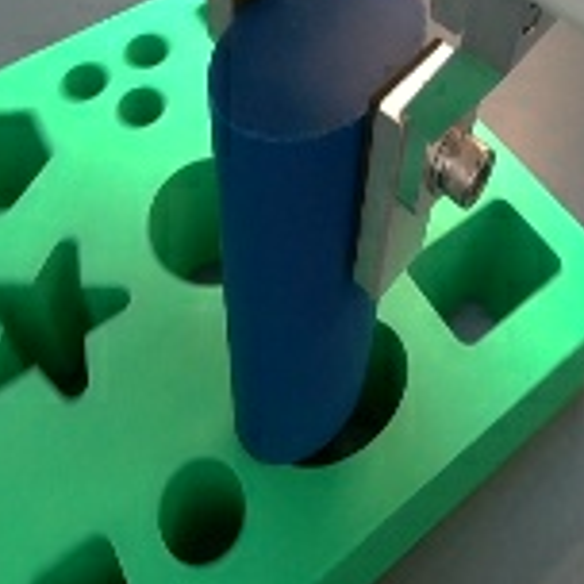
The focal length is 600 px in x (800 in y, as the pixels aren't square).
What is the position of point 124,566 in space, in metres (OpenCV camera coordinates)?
(-0.048, 0.060, 0.171)

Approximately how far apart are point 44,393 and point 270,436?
0.082m

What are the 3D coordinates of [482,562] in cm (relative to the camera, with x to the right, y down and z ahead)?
(7.1, 7.6, 22.2)

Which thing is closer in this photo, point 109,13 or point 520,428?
point 520,428

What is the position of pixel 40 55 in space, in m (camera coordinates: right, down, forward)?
(-0.120, -0.084, 0.284)

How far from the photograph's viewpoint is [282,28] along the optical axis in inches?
4.87

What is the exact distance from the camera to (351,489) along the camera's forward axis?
183 mm

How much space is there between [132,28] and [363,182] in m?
0.212

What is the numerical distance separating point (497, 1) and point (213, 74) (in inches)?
2.05

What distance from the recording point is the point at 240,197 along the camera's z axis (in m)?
0.120

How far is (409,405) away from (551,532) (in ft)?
0.259

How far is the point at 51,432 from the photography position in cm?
19.1

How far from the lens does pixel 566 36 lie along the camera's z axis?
37.7 cm

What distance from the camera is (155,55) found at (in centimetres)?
29.8

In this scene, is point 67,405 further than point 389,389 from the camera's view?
No

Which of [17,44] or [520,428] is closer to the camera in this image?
[520,428]

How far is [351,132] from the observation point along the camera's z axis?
0.111 metres

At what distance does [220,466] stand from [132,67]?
171 millimetres

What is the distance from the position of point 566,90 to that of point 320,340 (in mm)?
276

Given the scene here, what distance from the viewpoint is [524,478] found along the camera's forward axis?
23.8 centimetres

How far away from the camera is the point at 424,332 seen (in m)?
0.213

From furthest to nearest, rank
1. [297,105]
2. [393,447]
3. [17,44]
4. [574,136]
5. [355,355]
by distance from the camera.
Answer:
[17,44]
[574,136]
[393,447]
[355,355]
[297,105]

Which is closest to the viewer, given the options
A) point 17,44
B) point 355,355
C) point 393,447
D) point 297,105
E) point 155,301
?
point 297,105
